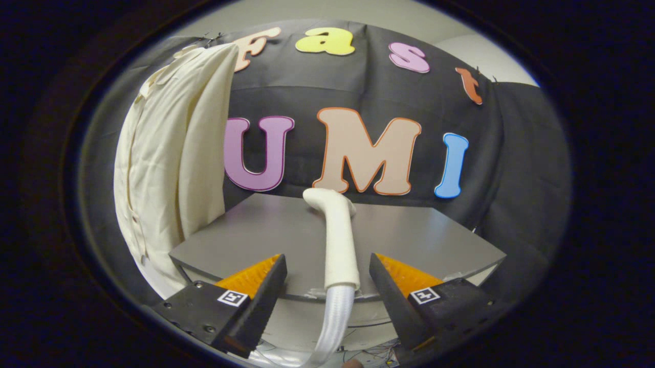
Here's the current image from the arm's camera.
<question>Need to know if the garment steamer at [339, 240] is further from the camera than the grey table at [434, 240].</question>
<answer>No</answer>
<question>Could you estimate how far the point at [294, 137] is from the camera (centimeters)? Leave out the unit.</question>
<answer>50.8</answer>
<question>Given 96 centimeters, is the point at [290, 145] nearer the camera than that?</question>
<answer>Yes</answer>
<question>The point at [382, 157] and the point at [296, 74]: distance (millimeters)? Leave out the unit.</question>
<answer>456</answer>
